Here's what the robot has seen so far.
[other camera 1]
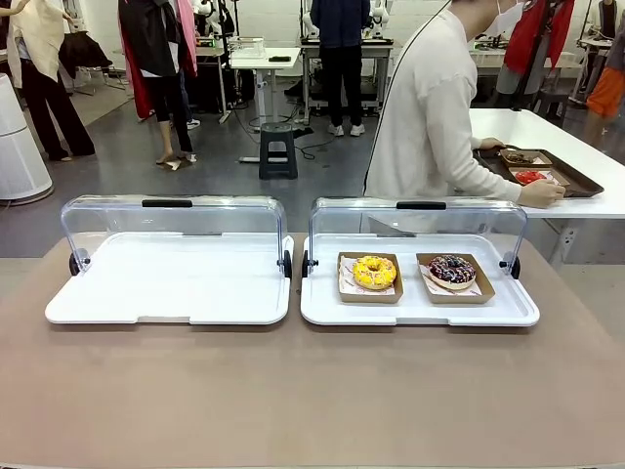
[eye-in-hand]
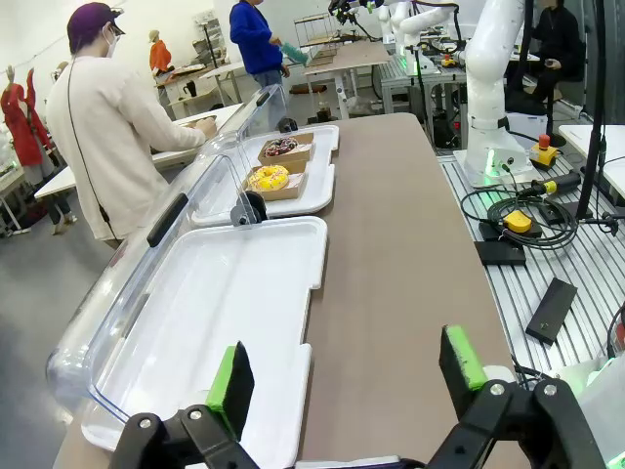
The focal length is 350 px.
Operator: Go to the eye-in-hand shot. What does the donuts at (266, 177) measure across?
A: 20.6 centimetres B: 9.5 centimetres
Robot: B
